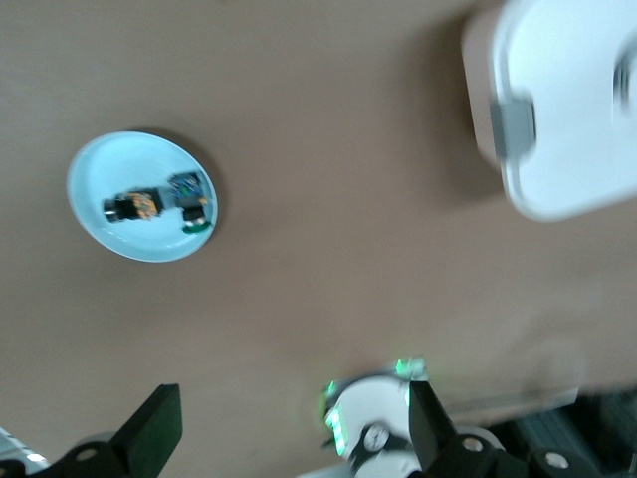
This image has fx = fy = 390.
**Question:** Give the lateral move that would center the gripper on the orange switch at (139, 206). Give it in mm. Return JSON. Positive means left.
**Answer:** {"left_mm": 226}

**Question:** How far must the jaws travel forward to reach the level of the orange switch at (139, 206) (mm)? Return JSON.
**Answer:** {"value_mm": 342}

**Question:** In the wrist camera, up or down from the end effector centerline, how far is the orange switch at (139, 206) (mm)? Return JSON. Positive means up.
**Answer:** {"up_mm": 80}

